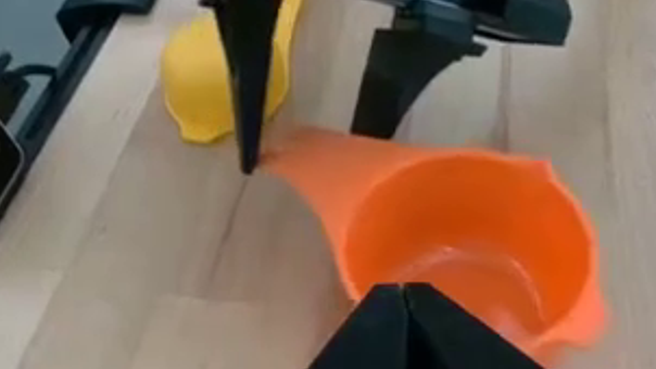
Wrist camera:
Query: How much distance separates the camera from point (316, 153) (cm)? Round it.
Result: The distance from the camera to point (316, 153) is 28 cm.
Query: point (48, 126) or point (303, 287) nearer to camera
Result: Comparing how far point (48, 126) and point (303, 287) are from the camera, the nearer is point (303, 287).
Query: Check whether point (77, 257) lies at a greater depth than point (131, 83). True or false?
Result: False.
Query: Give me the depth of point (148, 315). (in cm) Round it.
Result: The distance between the camera and point (148, 315) comes out to 28 cm.
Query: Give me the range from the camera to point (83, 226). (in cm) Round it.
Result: From the lens, point (83, 226) is about 32 cm away.
